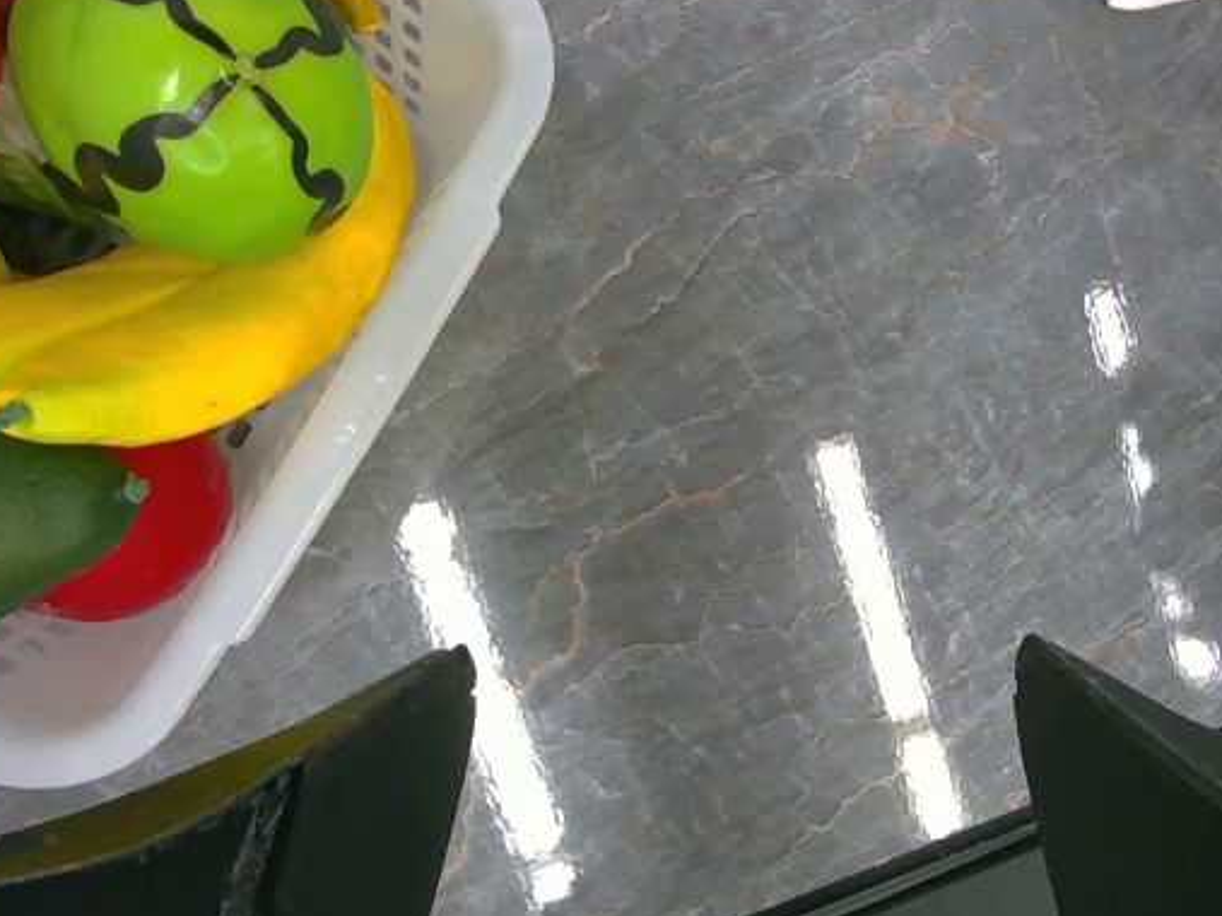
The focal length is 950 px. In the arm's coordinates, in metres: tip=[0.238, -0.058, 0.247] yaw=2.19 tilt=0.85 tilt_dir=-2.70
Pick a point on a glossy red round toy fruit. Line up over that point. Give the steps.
Glossy red round toy fruit: at (172, 538)
Spot straight below the gripper: (633, 564)
Gap right in the picture ≈ -0.145 m
Gap up in the picture ≈ 0.015 m
Picture right, in the arm's axes = (cos(yaw), sin(yaw)) = (cos(2.19), sin(2.19)) = (-0.580, 0.814)
Picture up, in the arm's axes = (-sin(yaw), cos(yaw)) = (-0.814, -0.580)
Move = gap right × picture right + gap up × picture up = -0.145 × (-0.580, 0.814) + 0.015 × (-0.814, -0.580) = (0.072, -0.127) m
Target = tip + move = (0.238, -0.058) + (0.072, -0.127) = (0.310, -0.185) m
Distance to move = √(0.072² + (-0.127)²) = 0.146 m
Already lined up (within 0.02 m)? 0.146 ≥ 0.02, so no
